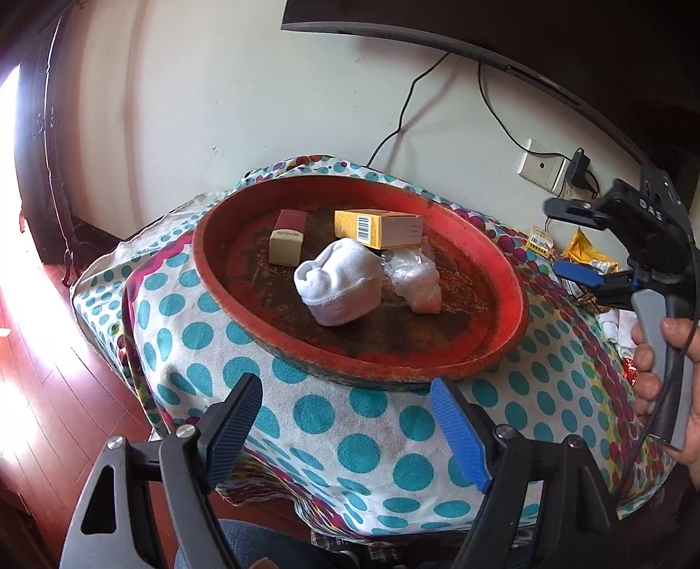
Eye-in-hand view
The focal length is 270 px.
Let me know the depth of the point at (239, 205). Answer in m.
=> 0.27 metres.
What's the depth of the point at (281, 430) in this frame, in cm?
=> 14 centimetres.
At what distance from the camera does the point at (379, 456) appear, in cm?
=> 13 centimetres.
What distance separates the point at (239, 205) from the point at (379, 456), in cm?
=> 27 centimetres.
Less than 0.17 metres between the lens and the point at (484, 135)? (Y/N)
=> N.
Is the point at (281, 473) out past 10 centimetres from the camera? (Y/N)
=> Y.
